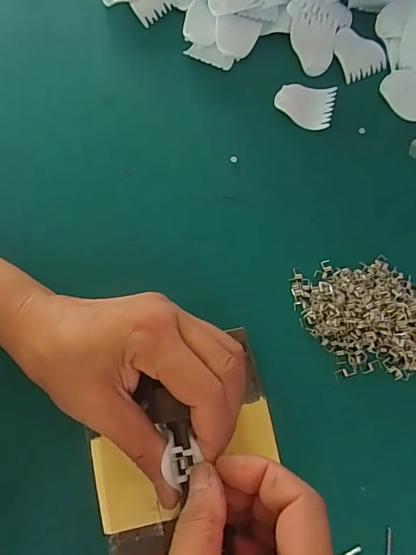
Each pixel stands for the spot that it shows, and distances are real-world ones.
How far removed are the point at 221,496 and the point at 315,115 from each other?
278 millimetres

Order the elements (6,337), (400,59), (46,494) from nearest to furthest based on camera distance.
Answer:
1. (6,337)
2. (46,494)
3. (400,59)

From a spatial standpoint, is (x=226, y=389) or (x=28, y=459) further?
(x=28, y=459)

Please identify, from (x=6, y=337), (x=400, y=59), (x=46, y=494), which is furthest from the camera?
(x=400, y=59)

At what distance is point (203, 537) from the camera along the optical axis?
7.04 inches

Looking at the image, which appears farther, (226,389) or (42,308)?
(42,308)

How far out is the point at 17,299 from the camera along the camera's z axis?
0.24m

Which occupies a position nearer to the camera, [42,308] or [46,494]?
[42,308]

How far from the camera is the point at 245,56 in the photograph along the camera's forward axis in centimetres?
35.4

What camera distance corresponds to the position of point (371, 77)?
0.35 metres

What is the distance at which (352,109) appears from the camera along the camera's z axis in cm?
33.9

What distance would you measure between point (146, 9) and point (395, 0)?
215mm

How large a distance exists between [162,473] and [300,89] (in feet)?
0.98

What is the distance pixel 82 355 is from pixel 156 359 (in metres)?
0.04

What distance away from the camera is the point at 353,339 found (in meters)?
0.28

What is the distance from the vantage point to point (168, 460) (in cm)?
21.9

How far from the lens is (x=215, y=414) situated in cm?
21.0

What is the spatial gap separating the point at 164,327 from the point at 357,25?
0.33 meters

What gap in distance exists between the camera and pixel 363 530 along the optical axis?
26.1cm

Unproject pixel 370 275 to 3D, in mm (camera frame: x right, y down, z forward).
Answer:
(115, -2, 298)

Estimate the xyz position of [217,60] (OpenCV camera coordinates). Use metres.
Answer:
(0.008, -0.183, 0.343)

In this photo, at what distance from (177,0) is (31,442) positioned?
36.9 cm

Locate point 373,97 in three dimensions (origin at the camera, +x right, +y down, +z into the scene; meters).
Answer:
(0.140, -0.153, 0.347)
